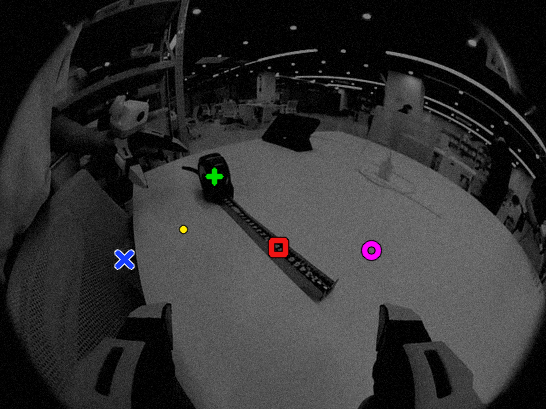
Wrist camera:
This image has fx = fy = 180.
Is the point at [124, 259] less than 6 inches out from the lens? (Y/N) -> N.
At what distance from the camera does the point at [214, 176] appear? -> 11.9 inches.
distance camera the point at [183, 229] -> 10.6 inches.
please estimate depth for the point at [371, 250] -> 9.6 inches.
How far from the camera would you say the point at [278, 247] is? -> 9.2 inches.
